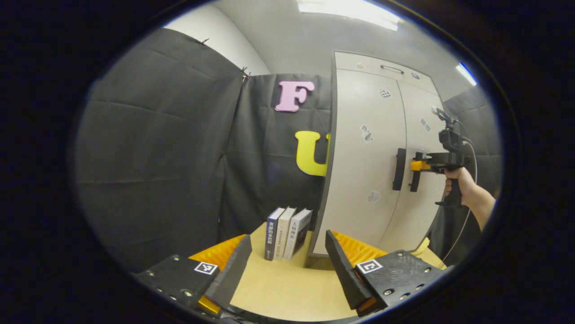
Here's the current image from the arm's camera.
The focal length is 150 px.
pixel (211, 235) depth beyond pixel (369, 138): 14 in
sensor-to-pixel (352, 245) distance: 4 in
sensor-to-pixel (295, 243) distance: 22 in
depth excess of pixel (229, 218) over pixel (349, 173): 21 in
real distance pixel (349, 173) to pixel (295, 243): 17 in
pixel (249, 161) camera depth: 37 in
